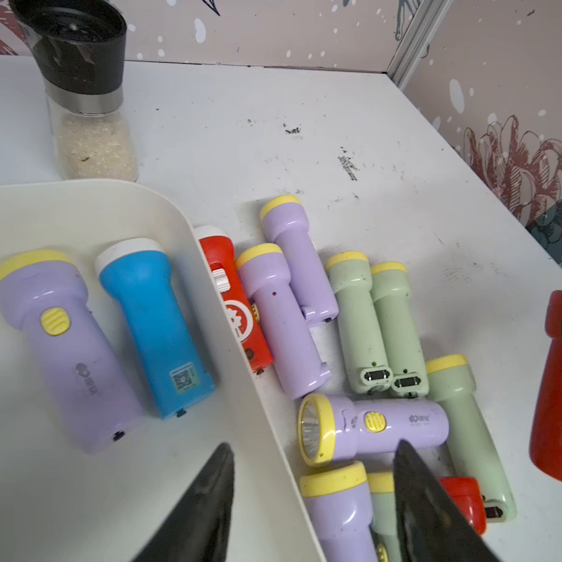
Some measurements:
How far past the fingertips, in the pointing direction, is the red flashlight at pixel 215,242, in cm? 18 cm
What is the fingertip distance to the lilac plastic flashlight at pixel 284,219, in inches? 9 in
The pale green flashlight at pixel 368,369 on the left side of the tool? Nope
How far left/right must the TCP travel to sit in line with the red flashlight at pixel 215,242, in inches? Left by 3 in
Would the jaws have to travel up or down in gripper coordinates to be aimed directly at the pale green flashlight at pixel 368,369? Down
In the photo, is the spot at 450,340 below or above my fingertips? Above
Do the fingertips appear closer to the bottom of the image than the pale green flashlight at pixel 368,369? Yep
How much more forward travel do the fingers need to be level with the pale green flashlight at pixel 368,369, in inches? 5 in
